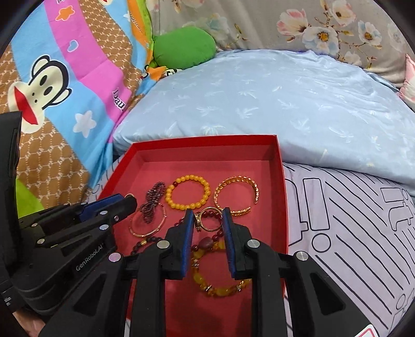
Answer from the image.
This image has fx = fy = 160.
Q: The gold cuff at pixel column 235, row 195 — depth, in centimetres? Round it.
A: ~20cm
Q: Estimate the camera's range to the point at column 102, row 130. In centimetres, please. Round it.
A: ~32cm
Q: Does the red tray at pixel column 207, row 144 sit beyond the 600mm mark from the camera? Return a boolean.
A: false
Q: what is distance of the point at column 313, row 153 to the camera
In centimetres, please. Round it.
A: ~19cm
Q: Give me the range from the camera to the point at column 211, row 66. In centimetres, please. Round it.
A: ~57cm
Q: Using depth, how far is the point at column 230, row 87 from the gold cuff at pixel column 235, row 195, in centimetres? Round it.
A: ~30cm
